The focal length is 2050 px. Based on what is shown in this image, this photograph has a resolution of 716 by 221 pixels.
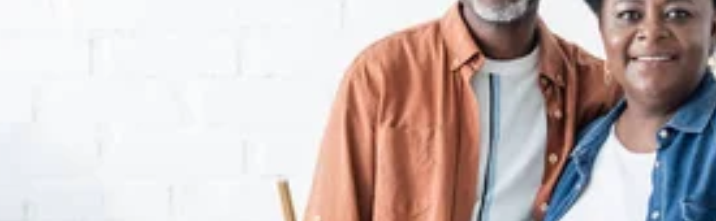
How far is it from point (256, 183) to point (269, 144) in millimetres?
63

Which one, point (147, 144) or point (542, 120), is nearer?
point (542, 120)

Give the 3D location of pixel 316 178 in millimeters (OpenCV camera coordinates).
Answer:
(-50, 81, 2473)

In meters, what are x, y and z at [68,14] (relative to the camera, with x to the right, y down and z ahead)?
(-0.43, -0.14, 3.09)

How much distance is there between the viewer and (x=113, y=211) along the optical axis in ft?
10.2

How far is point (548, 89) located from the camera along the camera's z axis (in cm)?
246

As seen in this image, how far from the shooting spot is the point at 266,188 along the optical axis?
122 inches

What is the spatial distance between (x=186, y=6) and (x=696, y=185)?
45.0 inches

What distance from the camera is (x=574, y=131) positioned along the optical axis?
8.02ft

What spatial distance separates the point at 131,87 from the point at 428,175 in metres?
0.80

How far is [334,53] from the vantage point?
3.07m

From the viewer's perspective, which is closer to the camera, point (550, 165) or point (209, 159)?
point (550, 165)

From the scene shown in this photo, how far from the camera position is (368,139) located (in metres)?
2.44

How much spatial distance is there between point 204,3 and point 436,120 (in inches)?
29.1

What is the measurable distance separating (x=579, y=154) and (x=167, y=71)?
954mm

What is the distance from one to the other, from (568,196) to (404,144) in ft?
0.80

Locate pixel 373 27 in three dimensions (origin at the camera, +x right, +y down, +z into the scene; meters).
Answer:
(0.02, -0.12, 3.05)

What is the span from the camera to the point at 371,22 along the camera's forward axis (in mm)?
3055

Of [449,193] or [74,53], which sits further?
[74,53]

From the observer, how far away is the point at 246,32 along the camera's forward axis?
307cm

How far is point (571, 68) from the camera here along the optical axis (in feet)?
8.17
